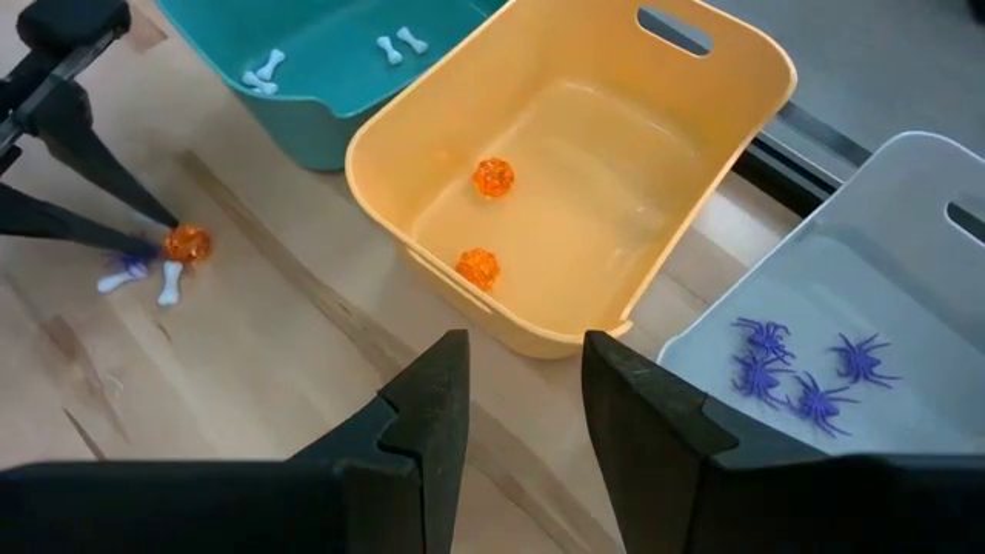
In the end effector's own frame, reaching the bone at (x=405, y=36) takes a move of 0.068 meters left, 0.088 meters up and 0.286 meters forward.
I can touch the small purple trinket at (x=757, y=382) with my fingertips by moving 0.126 meters right, 0.084 meters down and 0.120 meters forward.
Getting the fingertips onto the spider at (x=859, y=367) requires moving 0.181 meters right, 0.079 meters down and 0.127 meters forward.
